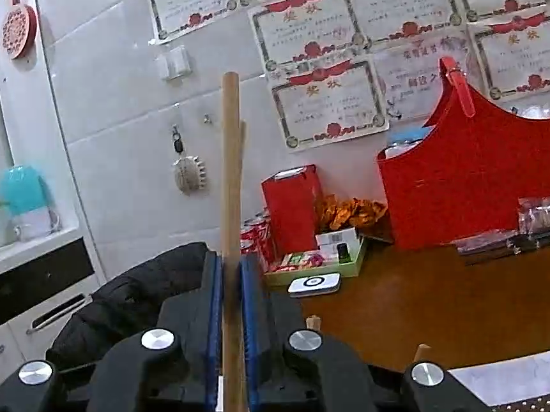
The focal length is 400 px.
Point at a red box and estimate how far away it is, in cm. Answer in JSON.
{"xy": [292, 198], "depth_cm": 91.0}
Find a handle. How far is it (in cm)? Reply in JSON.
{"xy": [0, 348], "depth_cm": 97.0}
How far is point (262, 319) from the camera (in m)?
0.090
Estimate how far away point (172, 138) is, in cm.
119.0
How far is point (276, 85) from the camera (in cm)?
102.4
